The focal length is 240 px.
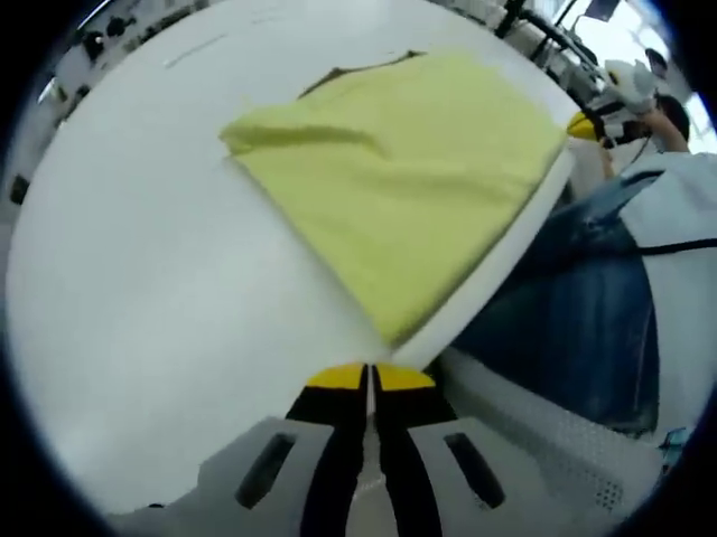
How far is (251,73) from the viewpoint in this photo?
0.19 metres

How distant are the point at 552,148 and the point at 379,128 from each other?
24.9cm

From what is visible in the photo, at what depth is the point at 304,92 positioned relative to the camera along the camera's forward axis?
18.2 centimetres

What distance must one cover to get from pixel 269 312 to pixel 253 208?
7.2cm

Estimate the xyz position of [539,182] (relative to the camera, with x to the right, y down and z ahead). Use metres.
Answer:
(0.185, -0.086, 0.197)

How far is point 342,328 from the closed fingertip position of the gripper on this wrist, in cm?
2.2

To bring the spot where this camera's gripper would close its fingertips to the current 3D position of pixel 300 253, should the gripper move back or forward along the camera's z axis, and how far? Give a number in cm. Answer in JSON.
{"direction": "forward", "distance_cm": 2.2}

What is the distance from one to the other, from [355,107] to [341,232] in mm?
125

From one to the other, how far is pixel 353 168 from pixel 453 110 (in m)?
0.14

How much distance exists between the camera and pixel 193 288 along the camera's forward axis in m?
0.13

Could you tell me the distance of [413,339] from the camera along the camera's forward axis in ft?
0.47

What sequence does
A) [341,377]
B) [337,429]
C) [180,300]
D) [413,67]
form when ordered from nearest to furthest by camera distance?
[337,429]
[341,377]
[180,300]
[413,67]

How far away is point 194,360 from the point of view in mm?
119

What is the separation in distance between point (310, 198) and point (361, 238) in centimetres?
4.5

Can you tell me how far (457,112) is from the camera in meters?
0.20

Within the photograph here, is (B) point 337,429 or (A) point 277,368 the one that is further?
(A) point 277,368

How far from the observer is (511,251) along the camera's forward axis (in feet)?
0.56

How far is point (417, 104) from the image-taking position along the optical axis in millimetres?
197

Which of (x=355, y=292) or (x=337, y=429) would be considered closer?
(x=337, y=429)

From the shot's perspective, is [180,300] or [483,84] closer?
[180,300]

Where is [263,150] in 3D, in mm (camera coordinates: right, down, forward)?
(-81, -88, 159)

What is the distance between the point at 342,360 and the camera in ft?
0.44

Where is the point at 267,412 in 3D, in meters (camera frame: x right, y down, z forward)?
(-0.064, 0.095, 0.119)

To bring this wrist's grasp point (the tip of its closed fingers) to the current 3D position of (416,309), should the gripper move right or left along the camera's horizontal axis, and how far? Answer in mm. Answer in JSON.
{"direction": "right", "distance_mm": 33}

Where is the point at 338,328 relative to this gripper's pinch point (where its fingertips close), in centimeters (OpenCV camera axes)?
(-1.5, -1.1, 1.5)

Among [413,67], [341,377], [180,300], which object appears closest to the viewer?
[341,377]

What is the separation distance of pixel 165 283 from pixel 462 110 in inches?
12.60
